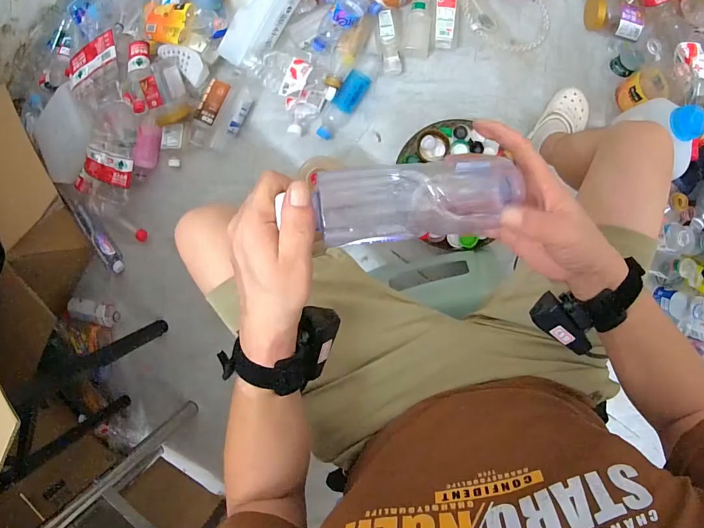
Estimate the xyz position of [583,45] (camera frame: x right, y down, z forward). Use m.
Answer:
(0.564, -0.527, 0.754)

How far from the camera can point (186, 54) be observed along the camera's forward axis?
796 mm

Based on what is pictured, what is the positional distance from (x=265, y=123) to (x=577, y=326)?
789 mm

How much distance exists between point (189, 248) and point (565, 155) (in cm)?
56.6

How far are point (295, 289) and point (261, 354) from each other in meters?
0.06

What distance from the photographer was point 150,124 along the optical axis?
859 mm

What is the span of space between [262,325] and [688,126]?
0.73 metres

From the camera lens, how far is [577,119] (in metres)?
0.75

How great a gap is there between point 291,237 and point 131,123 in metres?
0.84

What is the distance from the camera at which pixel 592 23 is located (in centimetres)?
69.4

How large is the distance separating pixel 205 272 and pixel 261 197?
0.23 m

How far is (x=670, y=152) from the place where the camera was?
0.37 meters

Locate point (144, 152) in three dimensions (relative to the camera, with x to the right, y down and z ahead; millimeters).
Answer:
(-519, -262, 876)

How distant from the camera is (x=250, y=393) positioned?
31.5 centimetres

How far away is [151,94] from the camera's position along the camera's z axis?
0.79m

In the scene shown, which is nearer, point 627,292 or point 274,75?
point 627,292

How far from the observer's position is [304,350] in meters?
0.33

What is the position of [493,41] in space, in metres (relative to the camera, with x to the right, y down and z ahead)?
(0.320, -0.506, 0.779)

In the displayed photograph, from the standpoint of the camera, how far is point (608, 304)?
0.948ft
